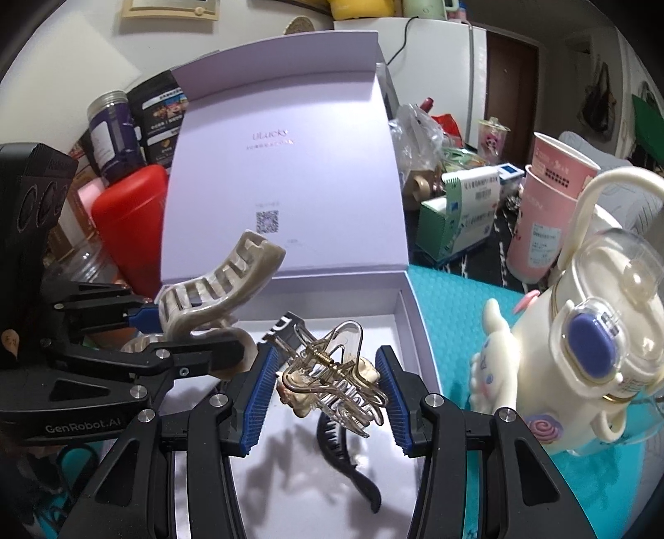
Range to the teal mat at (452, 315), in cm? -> 22.1cm
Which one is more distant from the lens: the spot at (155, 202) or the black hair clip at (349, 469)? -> The spot at (155, 202)
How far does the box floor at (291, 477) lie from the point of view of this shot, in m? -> 0.138m
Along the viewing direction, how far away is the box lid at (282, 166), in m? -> 0.202m
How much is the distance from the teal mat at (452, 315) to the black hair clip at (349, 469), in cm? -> 16.3cm
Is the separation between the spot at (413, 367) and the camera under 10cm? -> No
